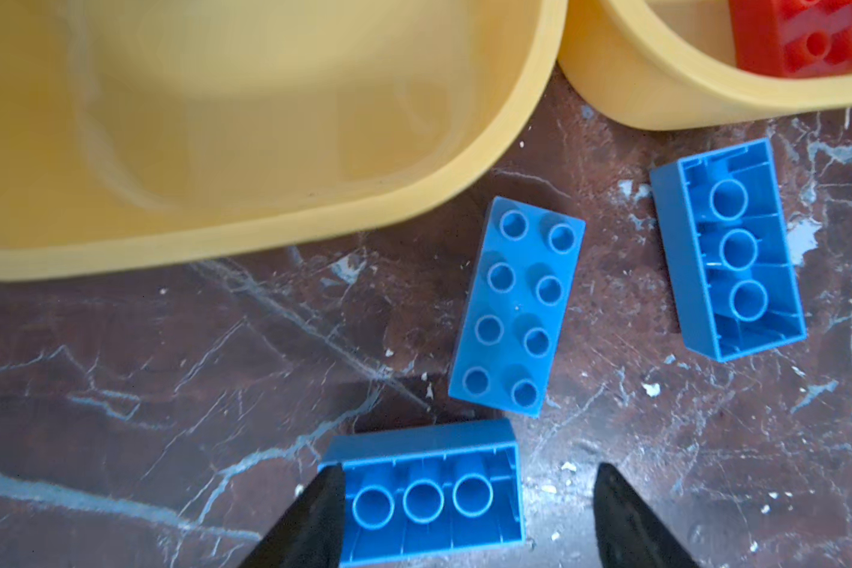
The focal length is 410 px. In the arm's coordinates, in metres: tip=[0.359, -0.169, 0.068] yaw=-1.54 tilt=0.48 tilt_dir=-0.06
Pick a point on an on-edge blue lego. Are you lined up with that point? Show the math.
On-edge blue lego: at (717, 191)
Spot straight below the gripper: (457, 405)
Offset right in the picture ≈ 0.089 m
Offset up in the picture ≈ 0.073 m
Picture right, in the arm's axes = (cos(yaw), sin(yaw)) = (cos(-1.54), sin(-1.54)) = (0.031, -1.000)
Picture up, in the arm's axes = (-sin(yaw), cos(yaw)) = (1.000, 0.031)
Move = offset right × picture right + offset up × picture up = 0.089 × (0.031, -1.000) + 0.073 × (1.000, 0.031) = (0.076, -0.087) m
Goal = tip + move = (0.359, -0.169) + (0.076, -0.087) = (0.435, -0.256) m
Length of the move = √(0.076² + (-0.087)²) = 0.116 m
Lined up (within 0.02 m)? 0.116 ≥ 0.02, so no
